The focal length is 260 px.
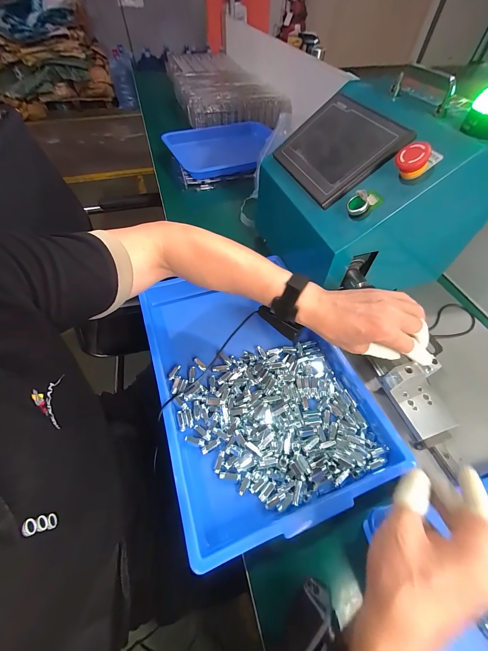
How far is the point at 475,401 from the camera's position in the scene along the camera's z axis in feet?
1.305

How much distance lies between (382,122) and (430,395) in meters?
0.409

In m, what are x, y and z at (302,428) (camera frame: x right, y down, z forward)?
(0.083, 0.146, 0.369)

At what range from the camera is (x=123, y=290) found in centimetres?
32.1

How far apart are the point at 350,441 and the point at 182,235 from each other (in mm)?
365

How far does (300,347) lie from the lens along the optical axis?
46.1cm

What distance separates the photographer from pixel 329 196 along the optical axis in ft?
1.327

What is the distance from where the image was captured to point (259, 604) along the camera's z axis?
0.951ft

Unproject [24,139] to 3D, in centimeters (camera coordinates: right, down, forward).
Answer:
(-55.5, -47.0, 65.9)

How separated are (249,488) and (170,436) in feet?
0.397

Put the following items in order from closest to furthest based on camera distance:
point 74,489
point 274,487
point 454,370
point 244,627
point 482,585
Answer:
point 482,585 < point 74,489 < point 274,487 < point 454,370 < point 244,627

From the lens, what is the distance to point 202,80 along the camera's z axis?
111.6cm

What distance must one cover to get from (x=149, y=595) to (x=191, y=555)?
8.69 inches

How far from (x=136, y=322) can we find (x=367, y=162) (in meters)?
0.638

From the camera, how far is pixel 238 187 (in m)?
0.800

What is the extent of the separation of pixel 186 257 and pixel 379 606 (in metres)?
0.378

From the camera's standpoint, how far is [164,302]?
1.706 feet

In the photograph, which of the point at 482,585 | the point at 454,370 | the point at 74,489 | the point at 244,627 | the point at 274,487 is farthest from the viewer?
the point at 244,627

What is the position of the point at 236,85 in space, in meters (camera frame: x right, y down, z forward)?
(-0.033, -1.031, 1.123)

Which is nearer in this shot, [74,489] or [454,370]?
[74,489]

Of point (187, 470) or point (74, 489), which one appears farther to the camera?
point (187, 470)

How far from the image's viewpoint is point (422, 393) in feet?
1.199
